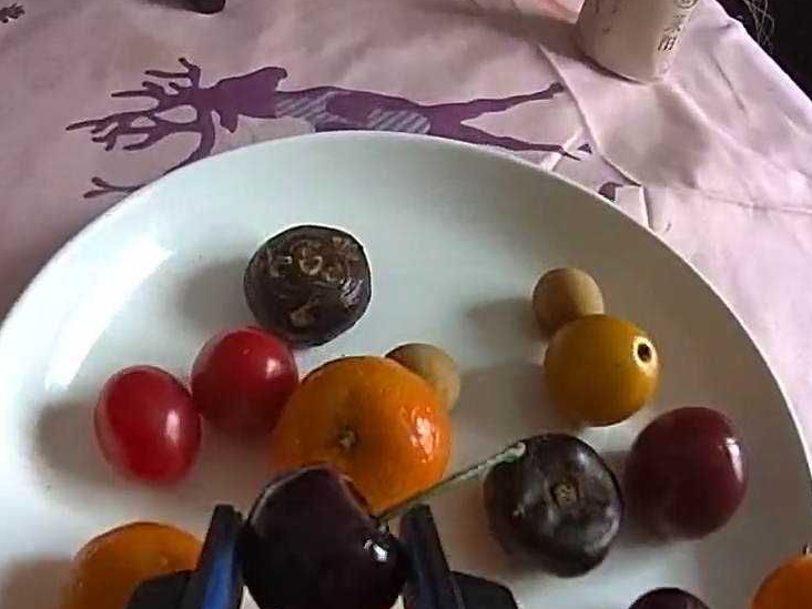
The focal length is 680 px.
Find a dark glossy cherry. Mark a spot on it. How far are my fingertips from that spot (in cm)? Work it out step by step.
Where the fingertips would meet: at (316, 527), depth ≈ 13.1 cm
Dark glossy cherry: at (321, 569), depth ≈ 10.5 cm
Forward = object depth − fingertip depth = 10.5 − 13.1 = -2.6 cm
Right of the fingertips ≈ 0.1 cm
Down from the fingertips ≈ 0.0 cm
Straight-line distance = √(forward² + right² + down²) = √((-2.6)² + 0.1² + 0.0²) = 2.6 cm
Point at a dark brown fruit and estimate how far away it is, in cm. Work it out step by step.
Position in the image: (308, 284)
Opposite edges: (252, 313), (366, 256)
Size in pixels = √((366 − 252)² + (313 − 256)²) = 127 px
Real size ≈ 4.0 cm
Depth = focal length × real size / size in pixels = 680 × 4.0 / 127 = 21.4 cm
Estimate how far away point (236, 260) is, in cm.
22.5
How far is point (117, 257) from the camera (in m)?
0.204
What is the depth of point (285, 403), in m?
0.182
